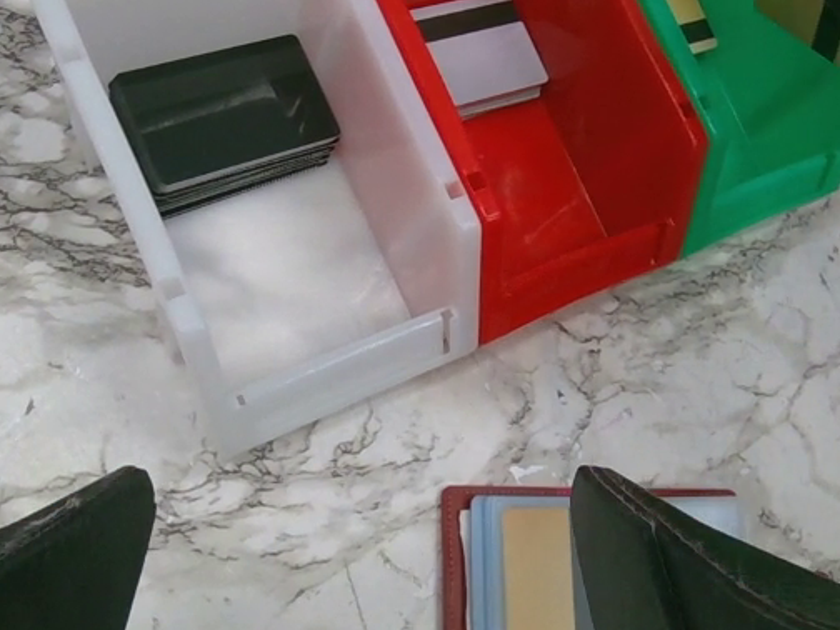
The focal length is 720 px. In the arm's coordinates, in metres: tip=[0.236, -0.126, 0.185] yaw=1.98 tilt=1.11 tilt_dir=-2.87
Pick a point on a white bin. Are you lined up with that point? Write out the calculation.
White bin: at (312, 274)
Where the gripper would land if lowered vertically: (271, 521)
Offset right in the picture ≈ 0.014 m
Offset up in the picture ≈ 0.112 m
Picture right, in the arm's axes = (cos(yaw), sin(yaw)) = (cos(1.98), sin(1.98)) = (-0.398, 0.917)
Picture up, in the arm's axes = (-sin(yaw), cos(yaw)) = (-0.917, -0.398)
Move = offset right × picture right + offset up × picture up = 0.014 × (-0.398, 0.917) + 0.112 × (-0.917, -0.398) = (-0.108, -0.032) m
New position = tip + move = (0.236, -0.126) + (-0.108, -0.032) = (0.128, -0.158) m
Distance to move = √((-0.108)² + (-0.032)²) = 0.113 m
Lined up (within 0.02 m)? 0.113 ≥ 0.02, so no
